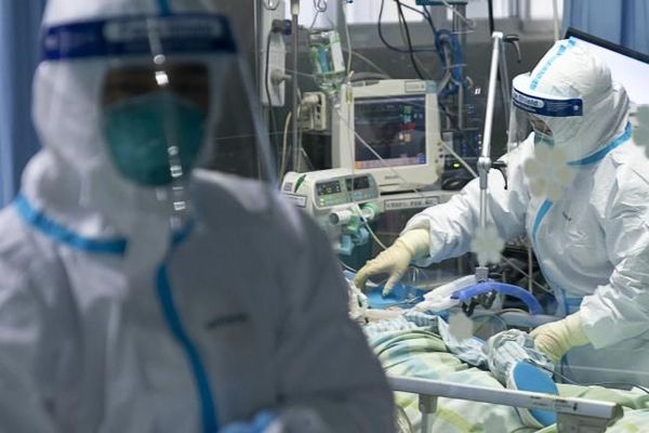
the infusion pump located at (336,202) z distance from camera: 12.0 feet
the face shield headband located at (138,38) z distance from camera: 6.0 feet
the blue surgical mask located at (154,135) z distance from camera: 5.9 feet
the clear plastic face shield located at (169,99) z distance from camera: 5.9 feet
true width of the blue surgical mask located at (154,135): 0.4 feet
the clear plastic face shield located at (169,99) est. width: 1.0 feet
